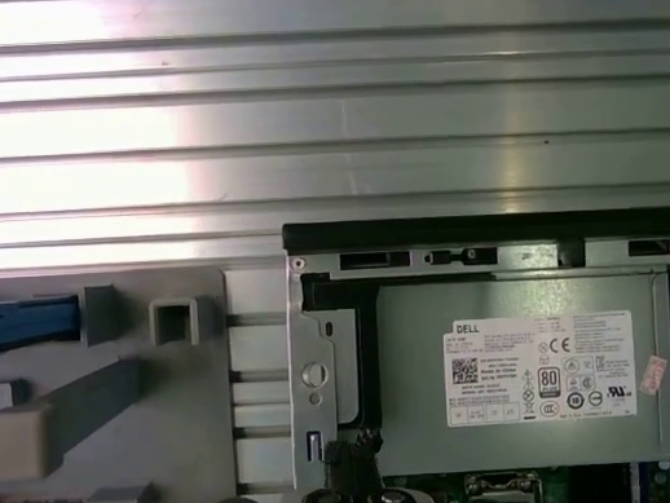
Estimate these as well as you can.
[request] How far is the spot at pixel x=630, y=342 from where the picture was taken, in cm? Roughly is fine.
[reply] approx. 21 cm
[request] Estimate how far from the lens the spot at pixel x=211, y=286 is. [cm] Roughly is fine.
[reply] approx. 35 cm
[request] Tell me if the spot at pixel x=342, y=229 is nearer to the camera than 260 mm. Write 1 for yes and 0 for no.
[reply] 1
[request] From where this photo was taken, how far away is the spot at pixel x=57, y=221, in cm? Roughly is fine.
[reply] approx. 36 cm
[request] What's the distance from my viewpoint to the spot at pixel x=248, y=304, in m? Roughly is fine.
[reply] approx. 0.36 m
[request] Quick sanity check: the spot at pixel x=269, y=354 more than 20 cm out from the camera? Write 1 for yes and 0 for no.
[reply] 1
